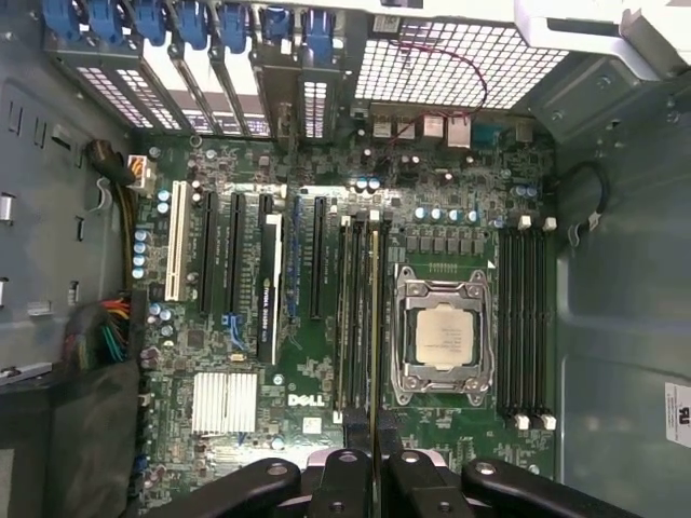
Q: Figure out the depth difference between the surface at [449, 427] and the closer surface at [164, 70]
A: About 9.0 cm.
Q: Figure out the depth difference between the surface at [393, 128] and the closer surface at [326, 58]
A: About 10.2 cm.
Q: For my depth test, please say which of the surface at [109, 133] and the surface at [511, 277] is the farther object.
A: The surface at [511, 277].
Q: What's the range from the camera to the surface at [327, 283]?
A: About 32.1 cm.
Q: Could you tell me how far apart the surface at [393, 128] and the surface at [449, 427] really are?
A: About 22.9 cm.
